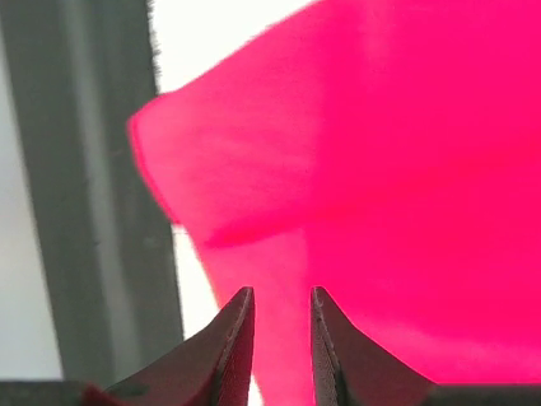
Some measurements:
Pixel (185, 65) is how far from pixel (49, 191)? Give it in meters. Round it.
Around 0.14 meters.
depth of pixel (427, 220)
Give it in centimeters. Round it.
Around 20 centimeters.
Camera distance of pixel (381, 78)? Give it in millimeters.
Around 198 millimeters.
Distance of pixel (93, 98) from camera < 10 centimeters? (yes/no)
No.
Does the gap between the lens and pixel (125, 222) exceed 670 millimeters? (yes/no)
No.
